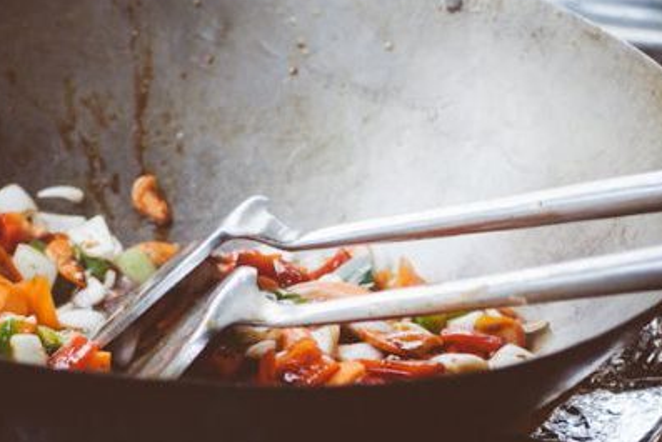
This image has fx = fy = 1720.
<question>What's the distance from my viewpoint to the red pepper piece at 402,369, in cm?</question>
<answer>Approximately 96.7 cm</answer>
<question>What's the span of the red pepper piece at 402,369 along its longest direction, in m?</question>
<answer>Approximately 0.044 m</answer>
